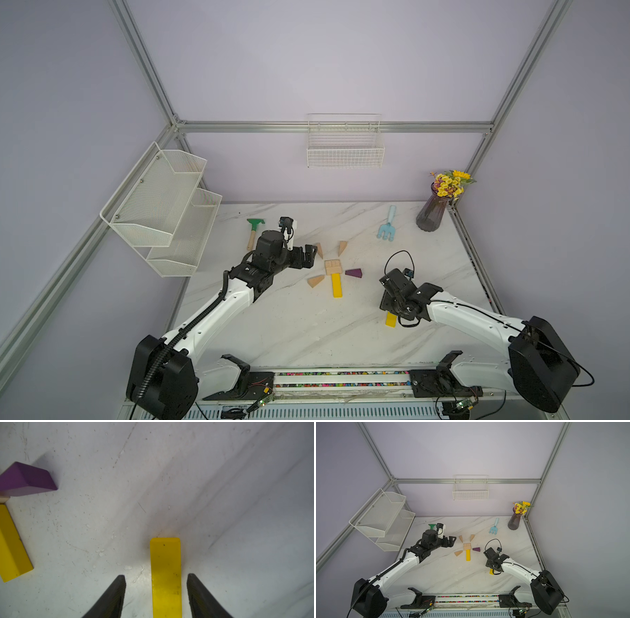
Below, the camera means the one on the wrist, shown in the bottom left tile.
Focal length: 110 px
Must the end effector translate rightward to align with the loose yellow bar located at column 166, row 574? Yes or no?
Yes.
